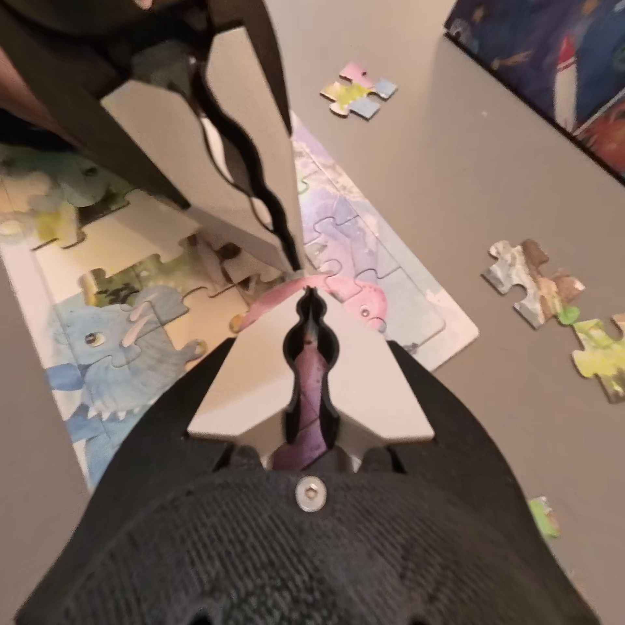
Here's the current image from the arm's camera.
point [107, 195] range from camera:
17.7 centimetres
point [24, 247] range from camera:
16.4 centimetres
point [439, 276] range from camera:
16.7 centimetres
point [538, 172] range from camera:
19.4 centimetres
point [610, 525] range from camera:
13.0 centimetres
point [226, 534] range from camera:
4.5 centimetres
